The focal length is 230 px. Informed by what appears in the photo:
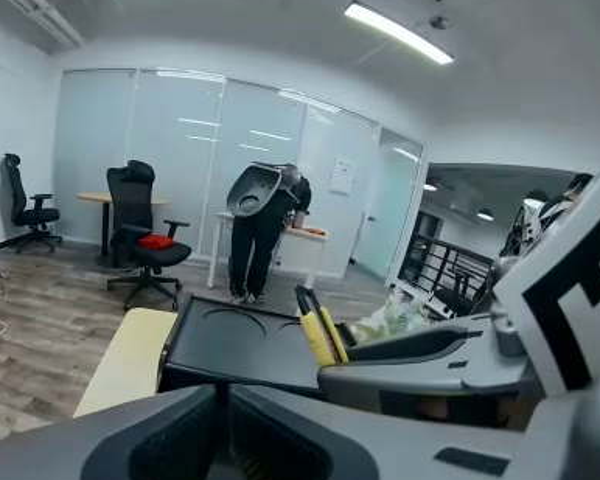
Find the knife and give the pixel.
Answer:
(324, 336)

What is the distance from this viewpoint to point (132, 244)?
1325mm

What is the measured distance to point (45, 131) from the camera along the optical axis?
1.793m

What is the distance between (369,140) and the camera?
348.2cm

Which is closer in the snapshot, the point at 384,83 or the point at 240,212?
the point at 240,212

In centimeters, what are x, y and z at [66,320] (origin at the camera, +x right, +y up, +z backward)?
(-147.9, -49.9, -95.8)

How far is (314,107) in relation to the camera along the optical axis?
10.190 feet

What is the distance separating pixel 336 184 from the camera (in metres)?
3.429

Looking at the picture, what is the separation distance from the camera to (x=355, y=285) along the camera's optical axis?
3691mm

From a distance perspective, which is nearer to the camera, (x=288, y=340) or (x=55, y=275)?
(x=288, y=340)

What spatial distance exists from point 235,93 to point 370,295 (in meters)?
3.200

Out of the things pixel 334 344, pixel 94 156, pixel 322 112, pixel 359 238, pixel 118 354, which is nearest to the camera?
pixel 334 344

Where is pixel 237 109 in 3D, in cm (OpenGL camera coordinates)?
(-69.2, 166.2, -275.4)

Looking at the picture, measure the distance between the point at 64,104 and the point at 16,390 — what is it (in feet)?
11.269

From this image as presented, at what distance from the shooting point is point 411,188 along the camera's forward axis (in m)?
3.943

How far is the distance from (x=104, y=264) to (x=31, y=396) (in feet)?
5.774

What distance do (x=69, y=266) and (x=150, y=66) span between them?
2.650 m

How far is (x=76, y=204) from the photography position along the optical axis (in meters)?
2.187
